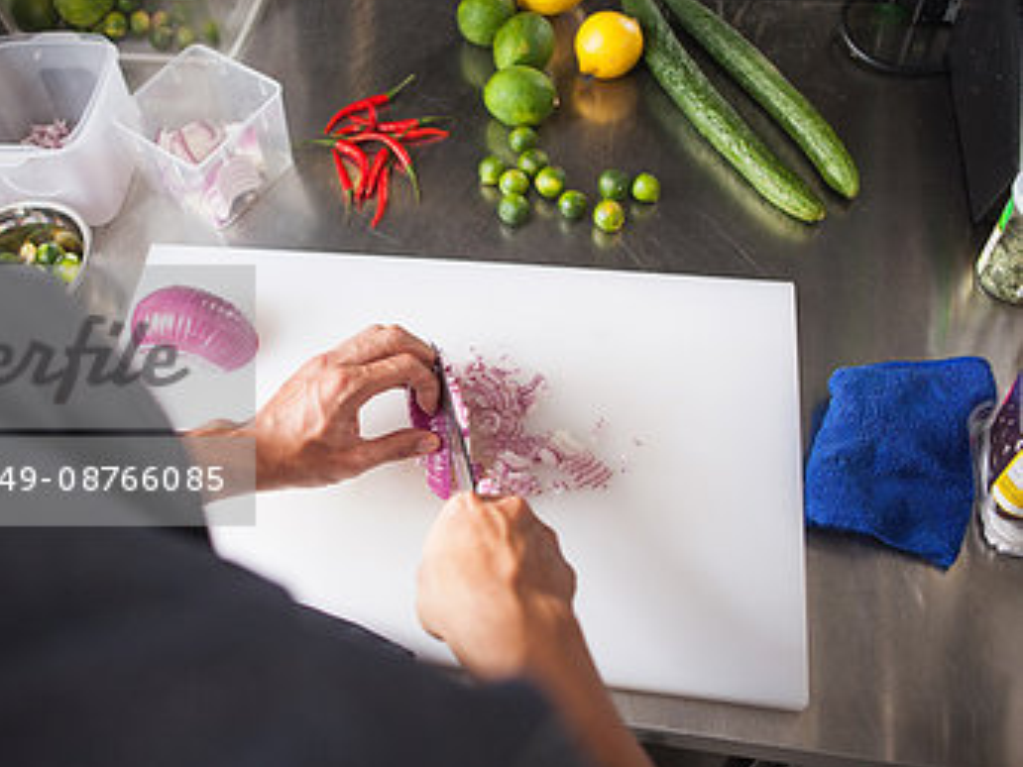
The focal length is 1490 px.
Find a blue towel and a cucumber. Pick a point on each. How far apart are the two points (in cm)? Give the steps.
Blue towel: pixel (899, 453), depth: about 97.7 cm
Cucumber: pixel (715, 108), depth: about 113.1 cm
Gap in the image plane: about 26.4 cm
Depth gap = 113.1 - 97.7 = 15.4 cm
Distance = sqrt(gap in the image plane^2 + depth gap^2) = sqrt(26.4^2 + 15.4^2) = 30.6 cm
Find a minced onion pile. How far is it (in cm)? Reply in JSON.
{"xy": [512, 438], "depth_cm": 103.0}
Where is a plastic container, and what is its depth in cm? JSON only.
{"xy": [182, 10], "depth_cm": 123.1}
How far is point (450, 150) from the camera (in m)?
1.182
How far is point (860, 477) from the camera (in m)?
0.976
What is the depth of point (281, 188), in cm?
118.5
